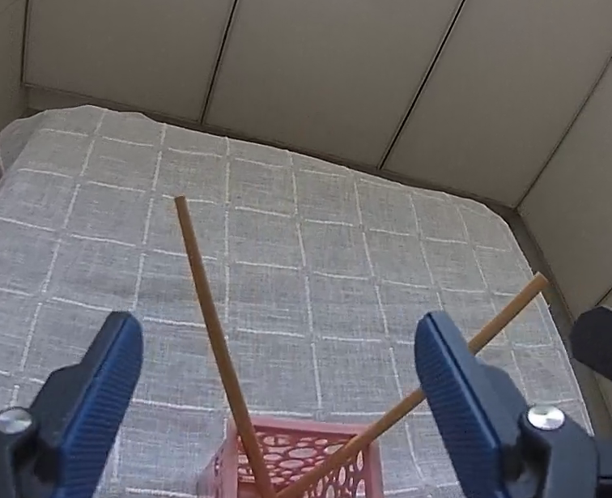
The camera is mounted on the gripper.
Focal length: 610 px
Along the camera's viewing axis, the spot at pixel x=200, y=106 is 91.1 centimetres out.
Along the camera's viewing axis, the spot at pixel x=339, y=421 is 35.5 centimetres out.
A straight line from the spot at pixel x=408, y=158 to the spot at pixel x=313, y=254 would be 64.3 centimetres long.
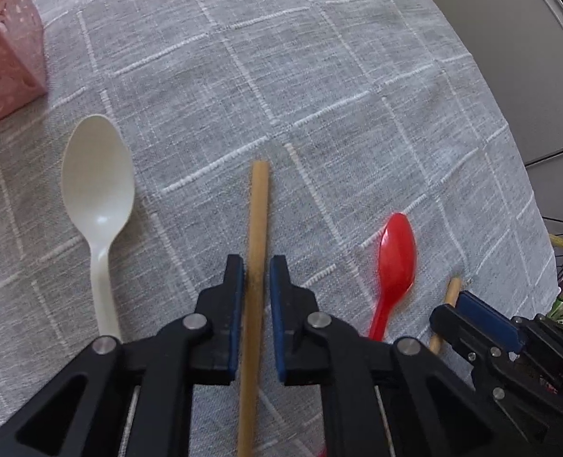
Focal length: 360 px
Along the camera's viewing axis, the spot at pixel x=362, y=148 is 14.9 centimetres out.
Along the camera's viewing axis, the spot at pixel x=236, y=84 is 13.4 centimetres out.
A straight line from the spot at pixel x=22, y=136 to the spot at pixel x=362, y=148 would be 18.1 centimetres long.
